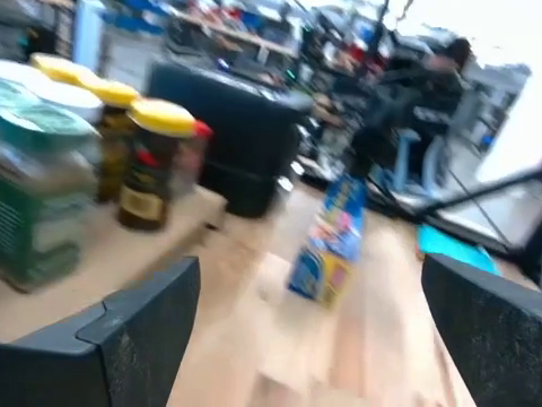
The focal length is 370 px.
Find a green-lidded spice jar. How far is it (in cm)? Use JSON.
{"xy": [41, 182], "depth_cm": 20.8}
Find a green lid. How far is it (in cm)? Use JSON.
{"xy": [43, 129], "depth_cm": 20.0}
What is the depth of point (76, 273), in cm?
25.9
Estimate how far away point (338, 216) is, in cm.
47.4
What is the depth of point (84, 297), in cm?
24.1
